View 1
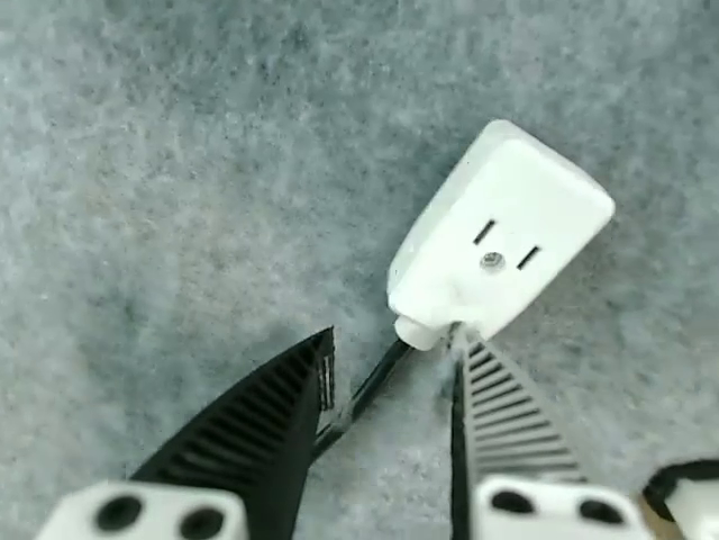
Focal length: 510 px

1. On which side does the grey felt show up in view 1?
left
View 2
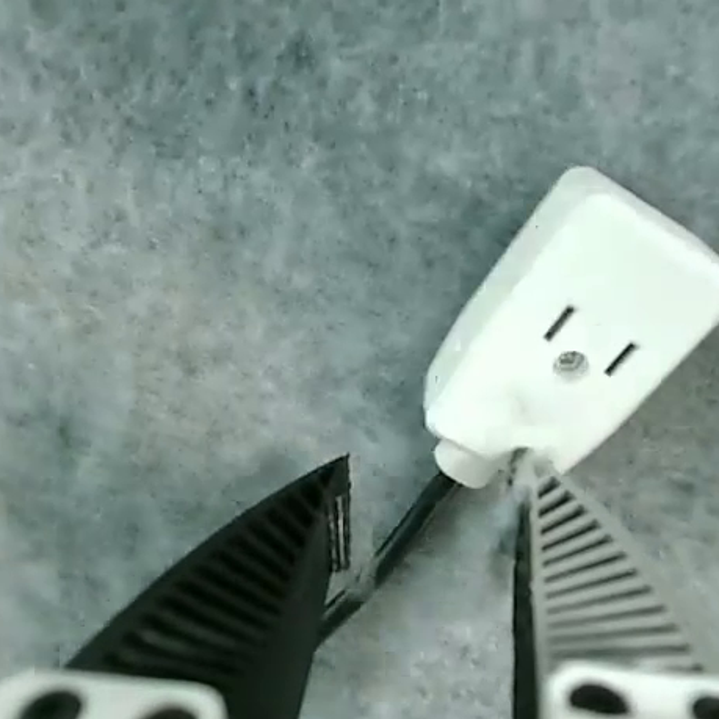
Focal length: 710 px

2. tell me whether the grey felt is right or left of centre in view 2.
left
